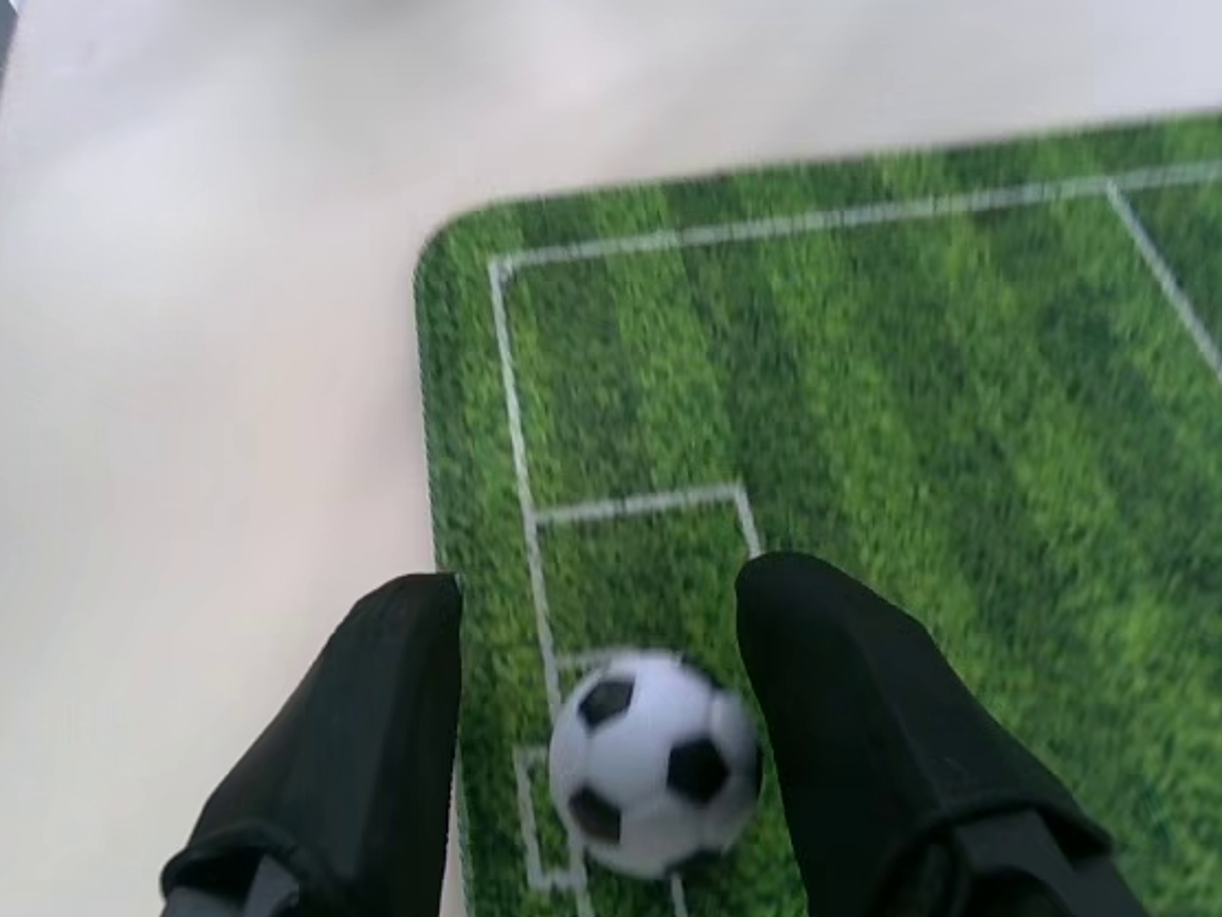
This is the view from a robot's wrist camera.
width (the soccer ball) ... 24mm
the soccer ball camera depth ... 88mm
